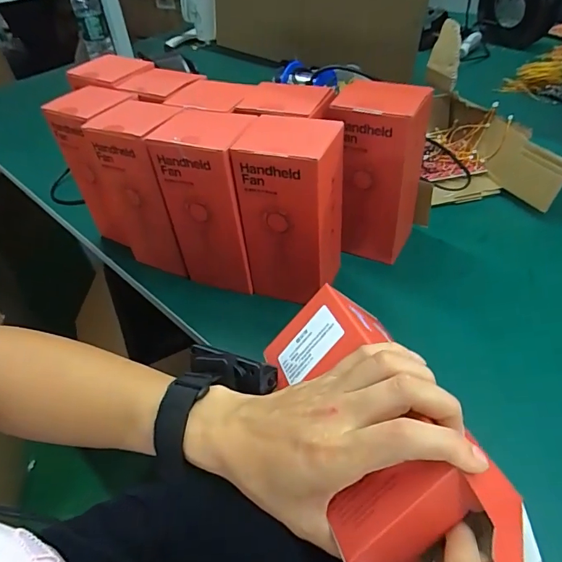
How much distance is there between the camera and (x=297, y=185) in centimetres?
37.9

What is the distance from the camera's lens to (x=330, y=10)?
103.5cm

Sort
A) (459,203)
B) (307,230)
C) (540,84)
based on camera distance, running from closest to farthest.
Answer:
(307,230)
(459,203)
(540,84)

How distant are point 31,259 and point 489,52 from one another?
1.41m

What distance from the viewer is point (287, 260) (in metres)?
0.45

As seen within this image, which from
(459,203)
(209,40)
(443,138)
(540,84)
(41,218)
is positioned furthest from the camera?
(41,218)

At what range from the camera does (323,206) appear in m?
0.40

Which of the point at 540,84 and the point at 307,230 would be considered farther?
the point at 540,84

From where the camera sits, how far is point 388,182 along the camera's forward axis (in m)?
0.46

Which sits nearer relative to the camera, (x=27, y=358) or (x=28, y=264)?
(x=27, y=358)

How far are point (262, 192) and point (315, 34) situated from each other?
0.93m

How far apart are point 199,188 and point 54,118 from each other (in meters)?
0.20

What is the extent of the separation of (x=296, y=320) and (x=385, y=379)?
0.13 meters

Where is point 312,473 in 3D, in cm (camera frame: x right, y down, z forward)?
(1.6, 10.1, 22.7)

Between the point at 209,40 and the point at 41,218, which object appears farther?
the point at 41,218

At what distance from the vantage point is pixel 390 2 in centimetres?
92.2

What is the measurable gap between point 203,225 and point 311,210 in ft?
0.42

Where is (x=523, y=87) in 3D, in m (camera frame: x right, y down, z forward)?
(0.459, -0.367, 0.816)

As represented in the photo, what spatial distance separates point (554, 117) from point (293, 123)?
60.1 cm

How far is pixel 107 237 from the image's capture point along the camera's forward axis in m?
0.59

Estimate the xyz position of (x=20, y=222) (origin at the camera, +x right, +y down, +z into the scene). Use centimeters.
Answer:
(-81.8, -18.5, 135.5)

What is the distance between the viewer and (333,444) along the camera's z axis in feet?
0.74

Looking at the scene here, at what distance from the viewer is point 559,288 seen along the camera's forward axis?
1.556 feet
